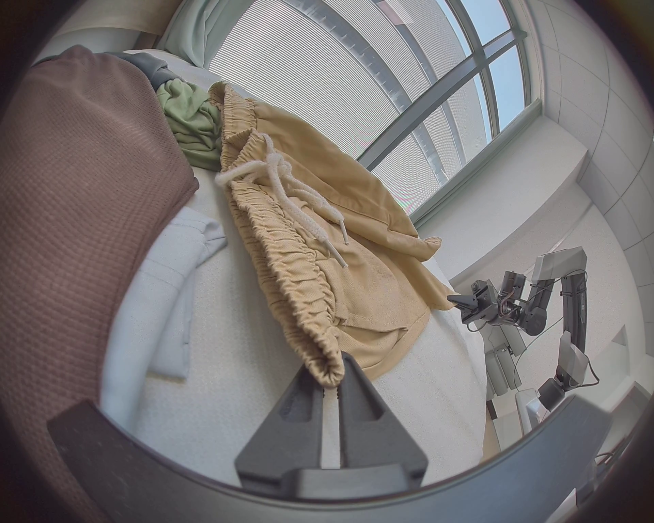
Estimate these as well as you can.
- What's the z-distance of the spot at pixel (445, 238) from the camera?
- Looks like 176.8cm.
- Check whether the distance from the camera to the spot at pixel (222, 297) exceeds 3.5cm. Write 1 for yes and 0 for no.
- 1
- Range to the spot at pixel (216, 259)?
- Close to 9.0cm.
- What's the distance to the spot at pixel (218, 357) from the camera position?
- The spot at pixel (218, 357) sits about 6.4cm away.
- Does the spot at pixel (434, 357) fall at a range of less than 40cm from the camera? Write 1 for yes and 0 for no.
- 1
